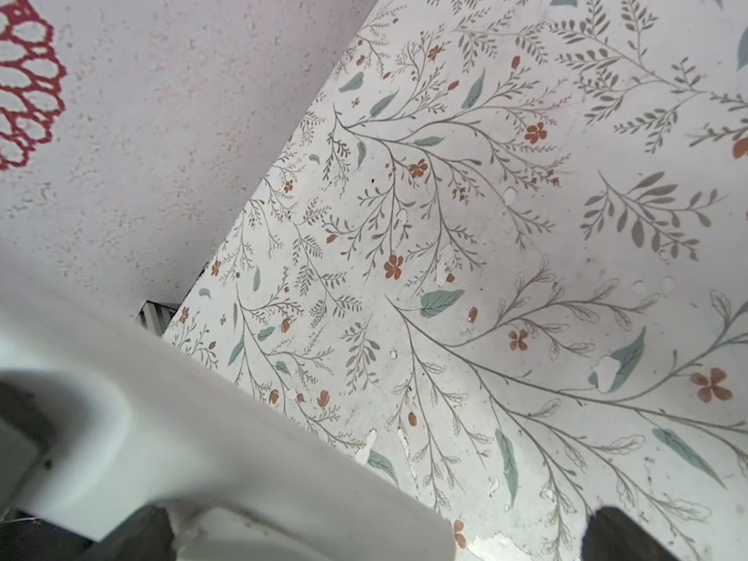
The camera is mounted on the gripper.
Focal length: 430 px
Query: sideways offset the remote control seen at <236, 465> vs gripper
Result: I'd say 3.1 cm left.
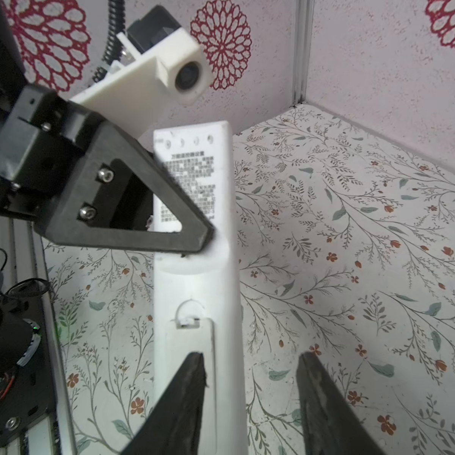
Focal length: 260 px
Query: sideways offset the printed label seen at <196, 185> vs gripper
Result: I'd say 3.0 cm left.
